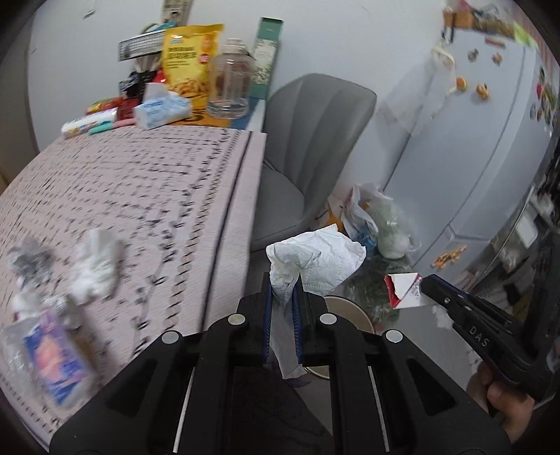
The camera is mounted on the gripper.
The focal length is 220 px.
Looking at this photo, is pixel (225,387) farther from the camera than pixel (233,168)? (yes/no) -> no
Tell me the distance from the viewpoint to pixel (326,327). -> 0.073 metres
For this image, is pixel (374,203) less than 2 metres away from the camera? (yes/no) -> yes
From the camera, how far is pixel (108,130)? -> 0.401 metres
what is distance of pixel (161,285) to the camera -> 0.180 metres
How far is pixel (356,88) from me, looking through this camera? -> 0.590 metres
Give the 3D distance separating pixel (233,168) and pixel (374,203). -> 0.788 metres
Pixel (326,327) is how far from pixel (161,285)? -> 0.171 metres
